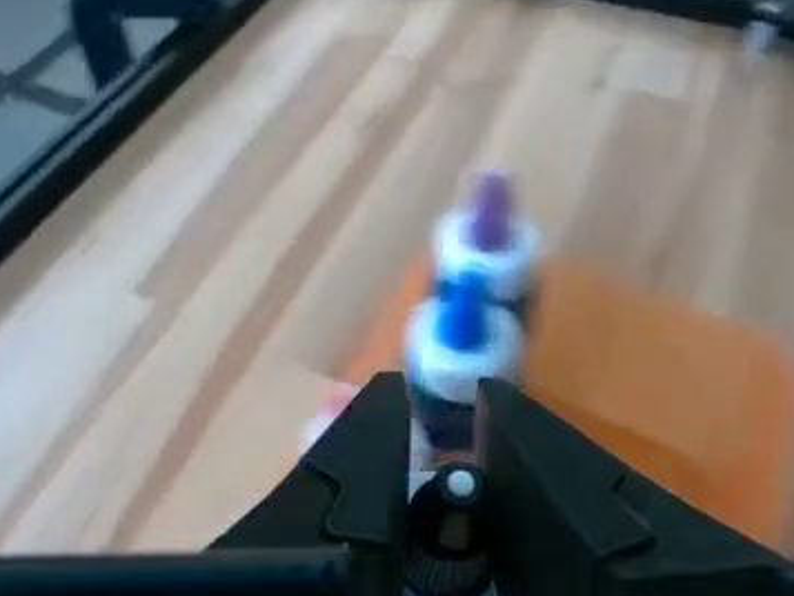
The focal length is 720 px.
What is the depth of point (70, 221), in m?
0.37
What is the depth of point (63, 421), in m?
0.29
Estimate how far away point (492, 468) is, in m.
0.09
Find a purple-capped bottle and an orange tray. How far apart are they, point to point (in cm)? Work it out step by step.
Purple-capped bottle: at (483, 239), depth: about 20.8 cm
Orange tray: at (666, 381), depth: about 29.7 cm
Difference across the image: about 10.1 cm
Depth difference = 29.7 - 20.8 = 8.9 cm
Distance = sqrt(difference across the image^2 + depth difference^2) = sqrt(10.1^2 + 8.9^2) = 13.5 cm
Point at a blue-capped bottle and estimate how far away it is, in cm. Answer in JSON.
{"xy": [463, 330], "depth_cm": 18.2}
